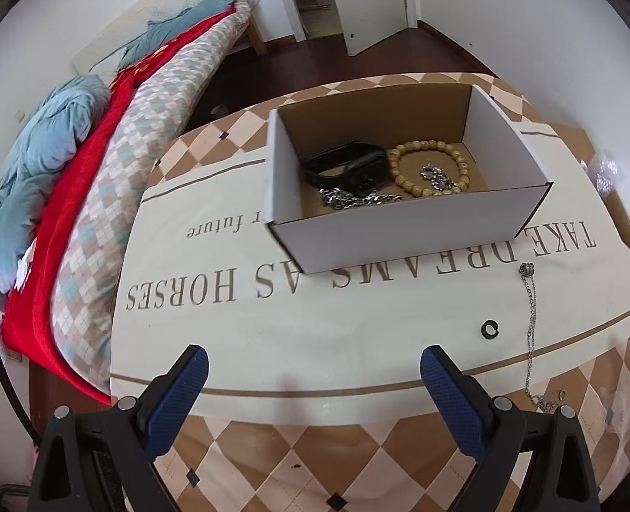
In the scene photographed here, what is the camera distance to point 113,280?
0.309 m

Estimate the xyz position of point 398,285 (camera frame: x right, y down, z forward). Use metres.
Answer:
(0.059, 0.021, 0.182)

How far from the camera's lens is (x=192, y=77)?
568 mm

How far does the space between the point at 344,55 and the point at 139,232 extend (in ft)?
5.177

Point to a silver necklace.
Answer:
(531, 322)

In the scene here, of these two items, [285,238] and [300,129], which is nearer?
[285,238]

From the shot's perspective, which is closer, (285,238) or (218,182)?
(285,238)

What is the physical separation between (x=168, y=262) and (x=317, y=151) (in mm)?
183

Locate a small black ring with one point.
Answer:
(490, 329)

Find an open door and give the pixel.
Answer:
(367, 9)

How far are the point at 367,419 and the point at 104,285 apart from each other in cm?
37.4

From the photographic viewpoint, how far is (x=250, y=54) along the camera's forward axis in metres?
1.562

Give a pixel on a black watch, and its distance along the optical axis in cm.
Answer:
(349,166), 19.6 cm

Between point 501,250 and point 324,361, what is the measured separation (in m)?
0.160

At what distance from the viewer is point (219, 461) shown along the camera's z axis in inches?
5.84

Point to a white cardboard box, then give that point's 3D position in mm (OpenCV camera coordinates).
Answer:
(410, 232), at (59, -15, 156)

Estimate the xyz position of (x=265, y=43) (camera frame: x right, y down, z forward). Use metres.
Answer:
(-0.367, -1.624, 1.521)

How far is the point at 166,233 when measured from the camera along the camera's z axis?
262 millimetres

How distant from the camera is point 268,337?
187mm

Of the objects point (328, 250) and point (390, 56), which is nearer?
point (328, 250)

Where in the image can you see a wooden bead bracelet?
(430, 166)

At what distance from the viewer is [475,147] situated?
202mm

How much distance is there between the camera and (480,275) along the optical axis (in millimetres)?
170
